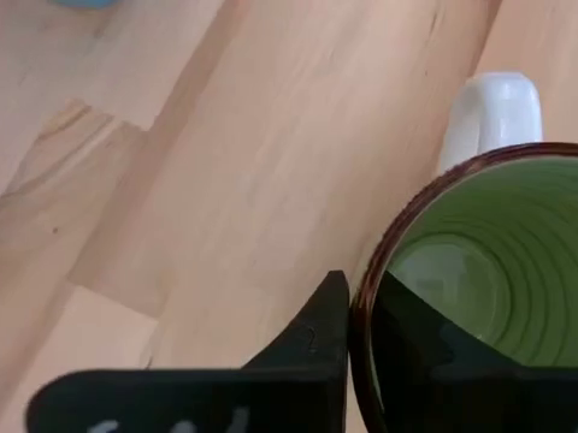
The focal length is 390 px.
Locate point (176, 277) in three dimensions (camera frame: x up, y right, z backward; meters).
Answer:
(-0.028, -0.051, -0.186)

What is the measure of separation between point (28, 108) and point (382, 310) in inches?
7.91

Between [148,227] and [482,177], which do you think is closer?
[482,177]

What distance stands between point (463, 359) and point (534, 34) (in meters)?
0.225

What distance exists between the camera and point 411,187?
0.194 meters

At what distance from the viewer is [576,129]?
19.9 cm

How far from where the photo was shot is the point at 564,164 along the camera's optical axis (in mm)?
84

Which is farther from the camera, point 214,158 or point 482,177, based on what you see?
point 214,158

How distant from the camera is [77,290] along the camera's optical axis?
0.185m

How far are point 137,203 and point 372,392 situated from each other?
0.496ft

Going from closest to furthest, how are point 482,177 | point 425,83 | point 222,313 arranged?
point 482,177 → point 222,313 → point 425,83

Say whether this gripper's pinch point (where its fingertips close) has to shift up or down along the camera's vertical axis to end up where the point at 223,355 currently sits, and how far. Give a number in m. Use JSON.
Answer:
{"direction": "down", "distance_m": 0.044}

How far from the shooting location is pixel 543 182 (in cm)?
9.6

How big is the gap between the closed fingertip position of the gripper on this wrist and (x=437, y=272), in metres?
0.052

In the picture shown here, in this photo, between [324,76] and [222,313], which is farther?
[324,76]

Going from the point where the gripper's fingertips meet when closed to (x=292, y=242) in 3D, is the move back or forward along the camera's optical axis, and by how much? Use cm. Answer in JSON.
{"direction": "forward", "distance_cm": 8.1}

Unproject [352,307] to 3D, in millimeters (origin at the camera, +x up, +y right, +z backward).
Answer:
(-20, 14, -85)

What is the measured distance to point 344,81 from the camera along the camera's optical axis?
204 millimetres

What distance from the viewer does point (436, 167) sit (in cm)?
19.5

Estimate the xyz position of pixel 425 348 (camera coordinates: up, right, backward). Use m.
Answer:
(-0.022, 0.023, -0.063)

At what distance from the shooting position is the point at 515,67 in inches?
8.08

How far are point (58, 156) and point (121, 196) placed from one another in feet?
0.118

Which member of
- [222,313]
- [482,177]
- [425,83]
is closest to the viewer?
[482,177]

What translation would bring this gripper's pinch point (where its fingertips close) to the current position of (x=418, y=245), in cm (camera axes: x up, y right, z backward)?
(0.8, 2.9, -3.8)

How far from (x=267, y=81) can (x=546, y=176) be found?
0.481ft

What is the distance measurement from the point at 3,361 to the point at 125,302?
56 mm

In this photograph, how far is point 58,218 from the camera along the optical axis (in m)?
0.191
